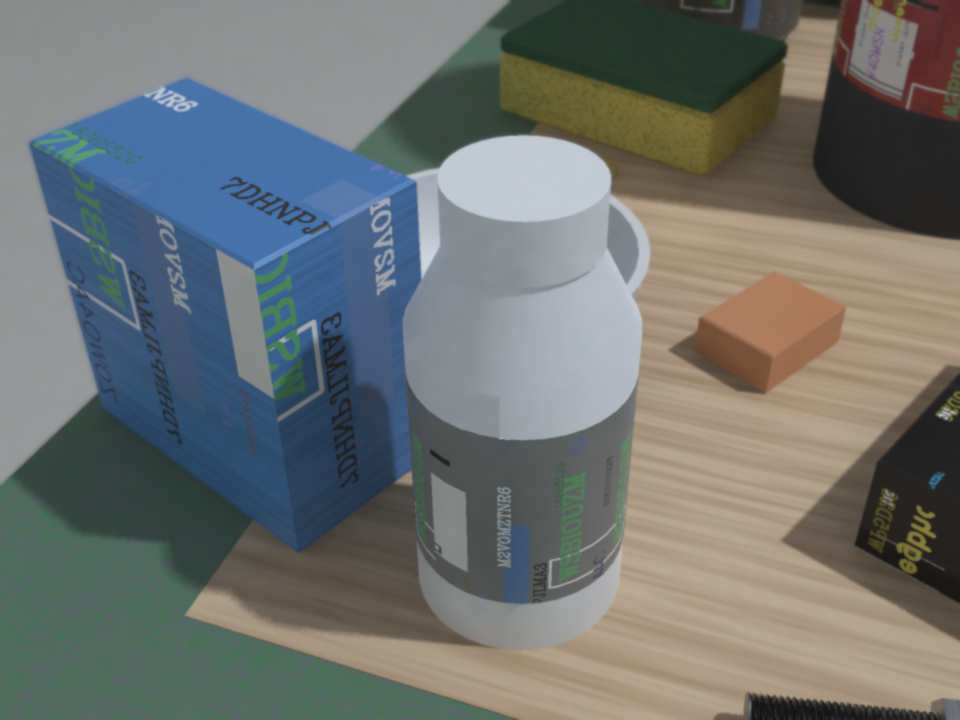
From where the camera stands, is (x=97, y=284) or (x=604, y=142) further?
(x=604, y=142)

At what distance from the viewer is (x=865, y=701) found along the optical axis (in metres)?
0.23

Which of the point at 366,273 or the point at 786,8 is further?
the point at 786,8

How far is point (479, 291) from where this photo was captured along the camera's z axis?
0.20 m

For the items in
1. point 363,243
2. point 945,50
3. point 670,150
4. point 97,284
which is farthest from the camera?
point 670,150

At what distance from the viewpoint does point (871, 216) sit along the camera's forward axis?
1.243 ft

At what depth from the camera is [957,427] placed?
10.12 inches

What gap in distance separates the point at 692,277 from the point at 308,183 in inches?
5.94

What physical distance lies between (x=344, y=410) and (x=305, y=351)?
2.3 centimetres

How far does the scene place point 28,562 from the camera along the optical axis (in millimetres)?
267

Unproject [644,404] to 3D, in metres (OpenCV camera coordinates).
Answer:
(0.044, 0.012, 0.308)

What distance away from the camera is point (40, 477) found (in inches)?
11.38

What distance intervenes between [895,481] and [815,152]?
18.6cm

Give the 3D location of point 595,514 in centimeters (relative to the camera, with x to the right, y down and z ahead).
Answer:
(2.3, 3.0, 22.7)

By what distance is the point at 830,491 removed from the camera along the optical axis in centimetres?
28.1

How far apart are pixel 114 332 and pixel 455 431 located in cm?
10.7

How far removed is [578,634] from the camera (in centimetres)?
24.8
